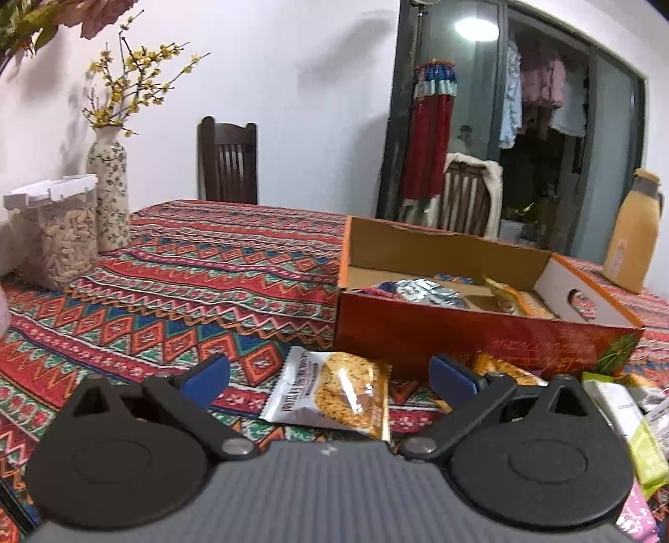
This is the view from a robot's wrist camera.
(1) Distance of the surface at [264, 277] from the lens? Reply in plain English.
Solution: 0.360 m.
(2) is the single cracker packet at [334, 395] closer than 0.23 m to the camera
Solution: yep
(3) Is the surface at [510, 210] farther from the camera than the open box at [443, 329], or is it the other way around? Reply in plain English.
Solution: I think the surface at [510, 210].
